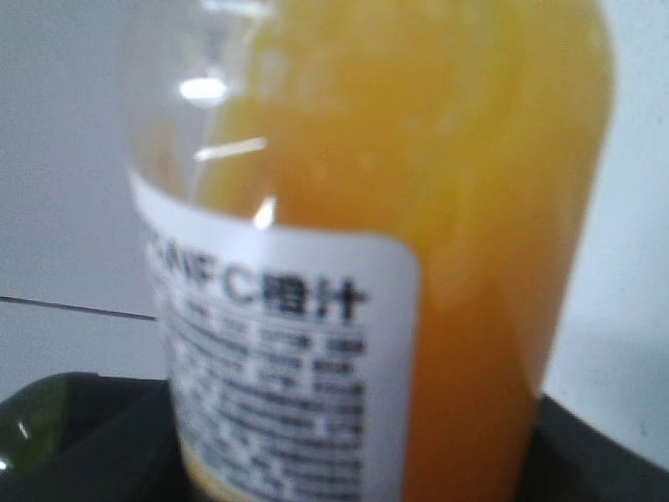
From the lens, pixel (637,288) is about 159 mm away.
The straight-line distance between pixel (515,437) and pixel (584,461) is 12 mm.
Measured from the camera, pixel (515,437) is 80 mm away.
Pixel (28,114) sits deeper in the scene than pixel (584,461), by 249 mm.
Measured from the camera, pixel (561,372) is 173 mm away.
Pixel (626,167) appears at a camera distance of 171 mm.
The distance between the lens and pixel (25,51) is 315 mm.
